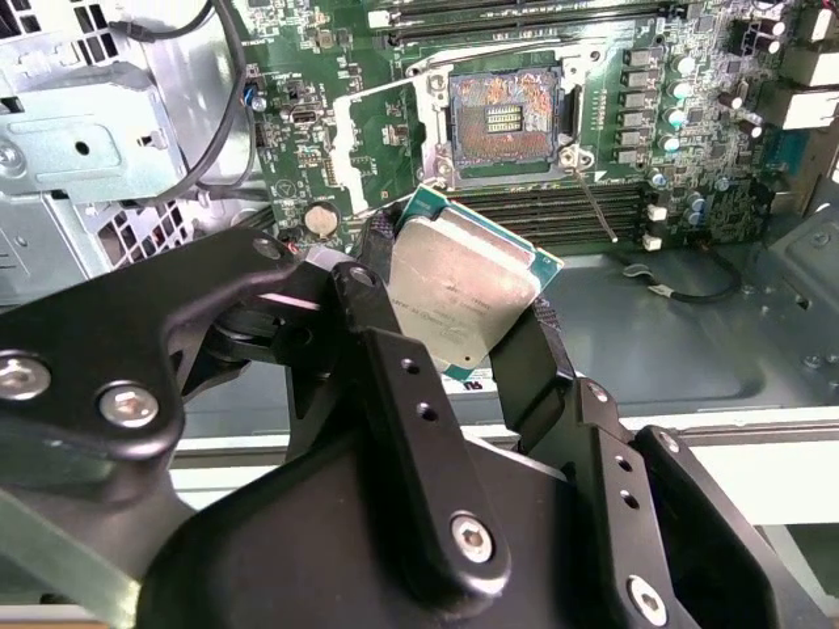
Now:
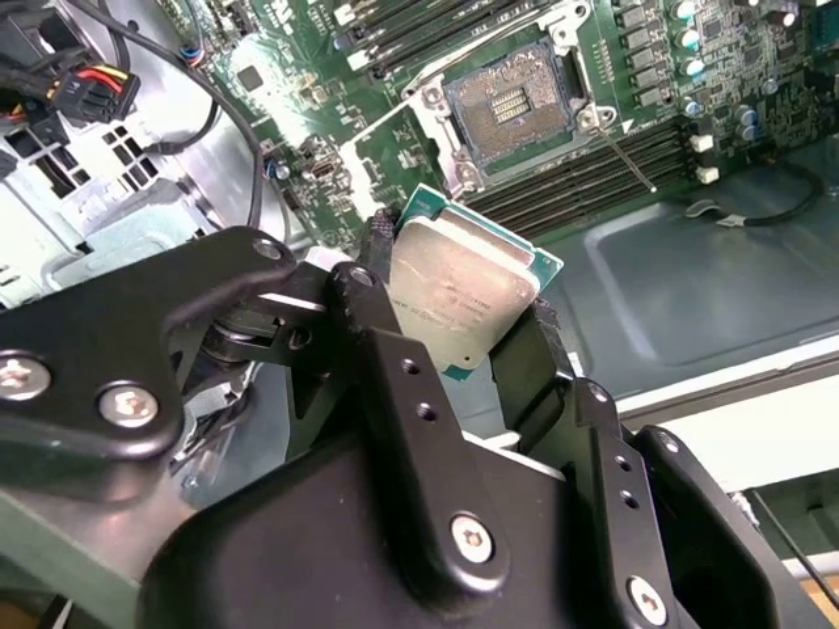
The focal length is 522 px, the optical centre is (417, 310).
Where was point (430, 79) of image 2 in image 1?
[440, 65]
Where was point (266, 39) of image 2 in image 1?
out of view
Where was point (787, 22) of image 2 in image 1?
[754, 134]
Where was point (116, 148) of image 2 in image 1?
[78, 9]
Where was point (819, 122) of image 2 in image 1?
[748, 228]
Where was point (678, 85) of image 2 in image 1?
[652, 155]
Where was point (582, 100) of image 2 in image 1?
[569, 138]
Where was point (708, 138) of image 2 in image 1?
[663, 210]
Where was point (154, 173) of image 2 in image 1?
[112, 53]
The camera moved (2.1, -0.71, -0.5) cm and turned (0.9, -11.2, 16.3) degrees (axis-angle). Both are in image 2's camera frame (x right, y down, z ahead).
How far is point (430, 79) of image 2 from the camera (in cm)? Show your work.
Same point in image 1: (440, 65)
Lens distortion: small
With the camera's turn undone = (440, 65) rotated by (-0.9, 11.2, -16.3) degrees = (472, 60)
Disparity in x = 472 − 430 = 42 px
Pixels from centre = 472 − 417 = 55 px
Depth = (focal length × move right − pixels from centre × move ahead) ÷ disparity = (522 × 2.1 − 55 × (-0.5)) ÷ 42 = (1096.2 − (-27.5)) ÷ 42 = 1123.7 ÷ 42 = 26.8 cm
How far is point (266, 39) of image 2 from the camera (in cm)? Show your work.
Same point in image 1: out of view, so can't triangulate
Depth ≈ 26.7 cm
